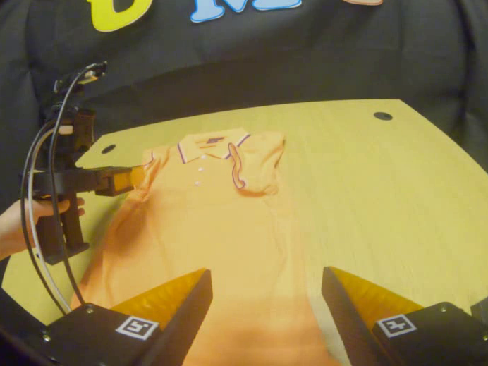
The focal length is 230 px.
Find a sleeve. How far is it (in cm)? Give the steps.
Location: (257, 154)
Edge pixels: (234, 163), (278, 163)
Apparent size = 278 - 234 = 44 px
True size ≈ 8.2 cm
Distance = focal length · true size / apparent size = 230 · 8.2 / 44 = 42.9 cm
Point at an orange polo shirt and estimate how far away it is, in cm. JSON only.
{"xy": [204, 216], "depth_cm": 33.4}
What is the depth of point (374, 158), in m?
0.419
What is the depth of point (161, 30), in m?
0.512
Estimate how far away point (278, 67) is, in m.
0.606
